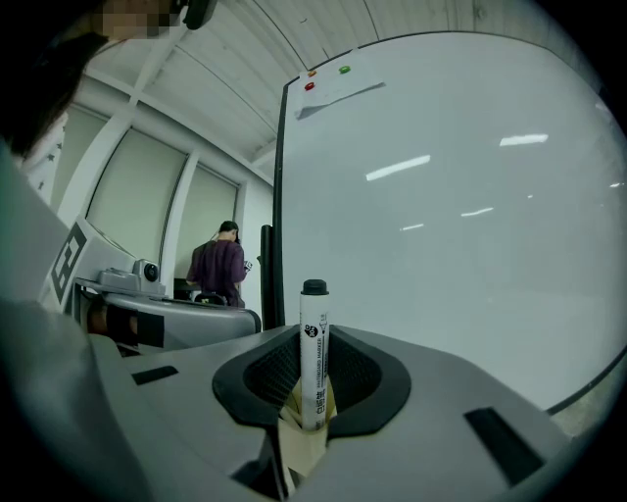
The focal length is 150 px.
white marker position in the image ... (313, 359)
